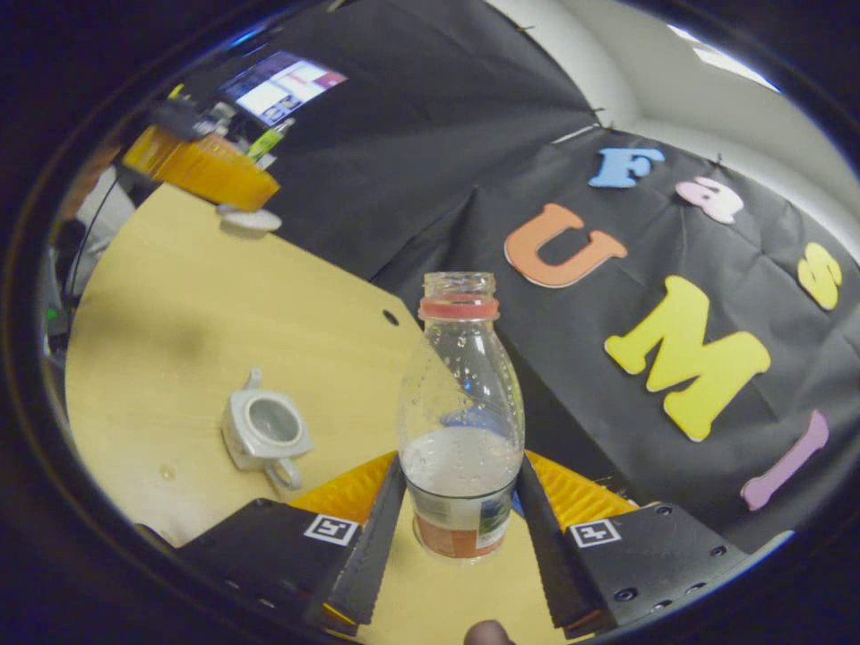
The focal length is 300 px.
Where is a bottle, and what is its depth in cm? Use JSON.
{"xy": [461, 404], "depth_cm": 11.1}
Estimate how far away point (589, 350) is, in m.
0.669
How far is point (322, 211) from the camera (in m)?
0.837
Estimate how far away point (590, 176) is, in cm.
73.4
